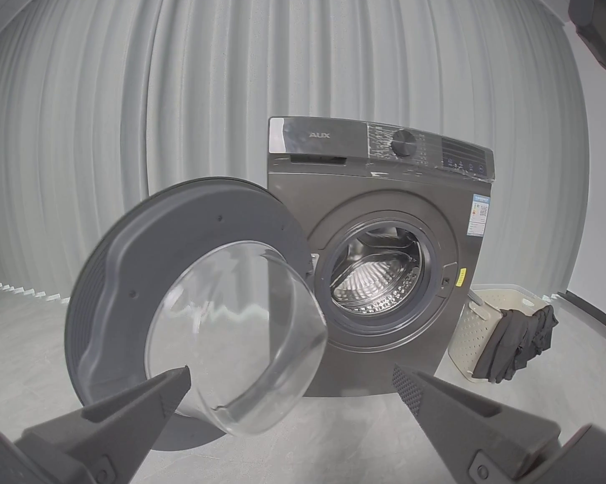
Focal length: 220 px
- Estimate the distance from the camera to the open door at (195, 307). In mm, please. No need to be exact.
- About 224 mm
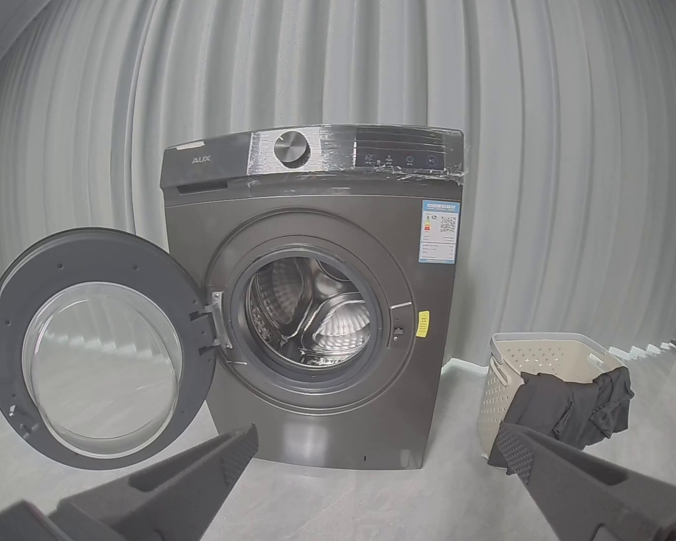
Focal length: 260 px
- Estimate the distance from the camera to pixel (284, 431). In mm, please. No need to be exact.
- About 586 mm
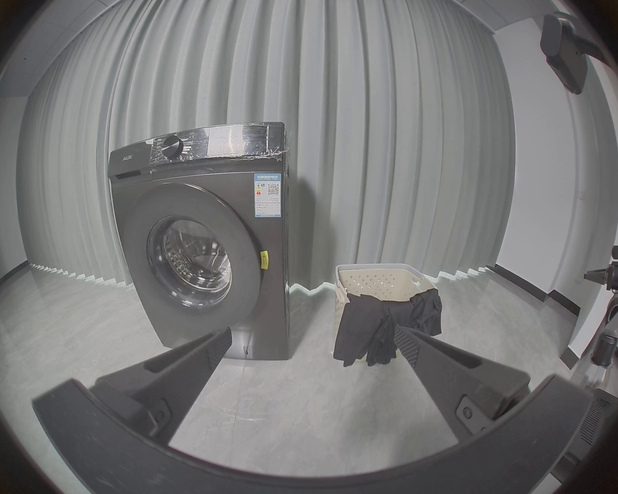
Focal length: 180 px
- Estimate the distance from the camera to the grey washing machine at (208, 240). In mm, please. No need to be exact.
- About 503 mm
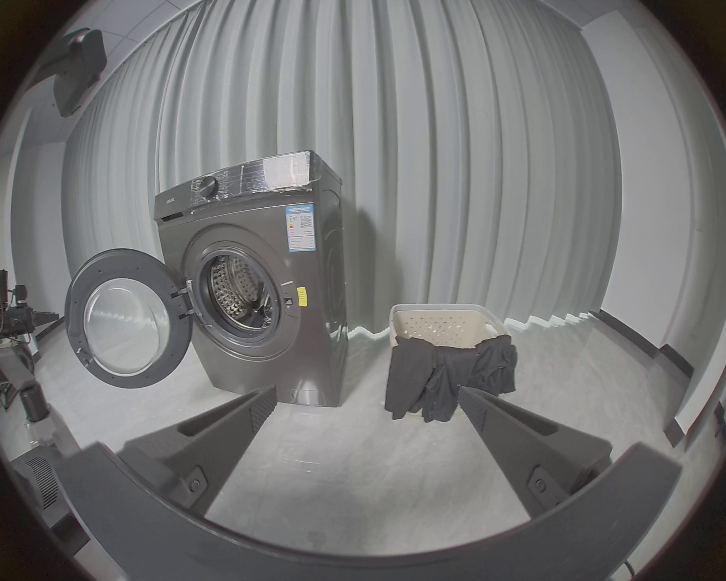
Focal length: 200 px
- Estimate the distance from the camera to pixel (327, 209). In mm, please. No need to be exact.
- About 529 mm
